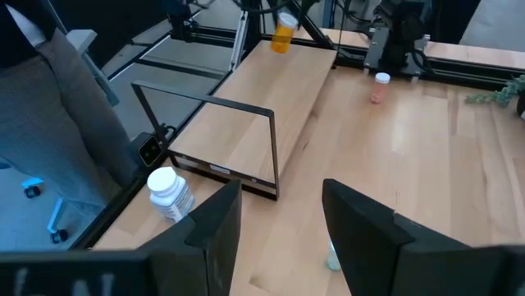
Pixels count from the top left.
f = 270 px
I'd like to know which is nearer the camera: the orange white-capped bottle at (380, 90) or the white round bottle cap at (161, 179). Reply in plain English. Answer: Measured from the camera, the closer of the orange white-capped bottle at (380, 90) and the white round bottle cap at (161, 179) is the white round bottle cap.
